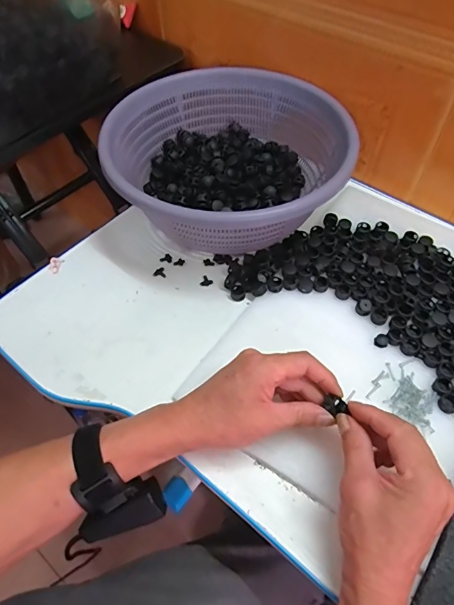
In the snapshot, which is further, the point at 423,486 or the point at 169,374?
the point at 169,374

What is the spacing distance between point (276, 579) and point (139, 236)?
0.415 metres

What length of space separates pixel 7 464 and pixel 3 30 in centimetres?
55.5

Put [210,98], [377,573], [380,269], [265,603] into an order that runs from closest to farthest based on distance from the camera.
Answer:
[377,573] < [265,603] < [380,269] < [210,98]

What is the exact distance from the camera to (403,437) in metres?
0.308

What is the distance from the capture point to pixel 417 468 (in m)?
0.292

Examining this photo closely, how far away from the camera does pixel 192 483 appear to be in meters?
0.956

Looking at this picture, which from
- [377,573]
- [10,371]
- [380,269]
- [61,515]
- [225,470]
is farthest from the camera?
[10,371]

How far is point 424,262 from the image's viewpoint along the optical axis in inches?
19.58

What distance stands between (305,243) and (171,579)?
38.7cm

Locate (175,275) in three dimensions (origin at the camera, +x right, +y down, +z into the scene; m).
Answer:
(-0.062, -0.032, 0.516)

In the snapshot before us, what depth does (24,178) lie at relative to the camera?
1327mm

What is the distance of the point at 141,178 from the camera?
56.8cm

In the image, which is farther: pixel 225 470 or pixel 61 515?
pixel 225 470

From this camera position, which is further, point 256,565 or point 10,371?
point 10,371

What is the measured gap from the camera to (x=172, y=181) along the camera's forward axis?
22.15 inches

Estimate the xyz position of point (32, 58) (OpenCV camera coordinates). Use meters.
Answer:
(-0.220, -0.276, 0.481)

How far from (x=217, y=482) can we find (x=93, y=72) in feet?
1.716

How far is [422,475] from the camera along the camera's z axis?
289mm

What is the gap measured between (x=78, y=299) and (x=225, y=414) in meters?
0.246

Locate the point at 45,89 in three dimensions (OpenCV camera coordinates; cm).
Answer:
(-21.7, -25.5, 51.1)

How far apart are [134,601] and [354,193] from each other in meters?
0.534

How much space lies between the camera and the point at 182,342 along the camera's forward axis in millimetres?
461
